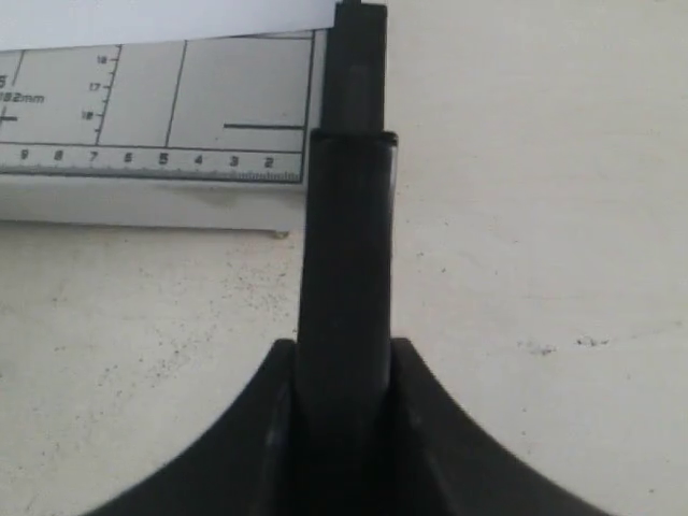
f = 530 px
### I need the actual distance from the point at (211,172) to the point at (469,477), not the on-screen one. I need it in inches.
about 4.2 inches

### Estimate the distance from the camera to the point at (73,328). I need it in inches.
about 6.8 inches

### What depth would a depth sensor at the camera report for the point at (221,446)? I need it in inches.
about 2.9 inches

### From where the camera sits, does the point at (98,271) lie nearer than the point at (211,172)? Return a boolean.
false

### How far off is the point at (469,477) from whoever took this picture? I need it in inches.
about 2.7 inches

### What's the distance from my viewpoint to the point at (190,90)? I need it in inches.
about 6.2 inches

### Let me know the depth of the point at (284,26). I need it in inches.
about 6.5 inches

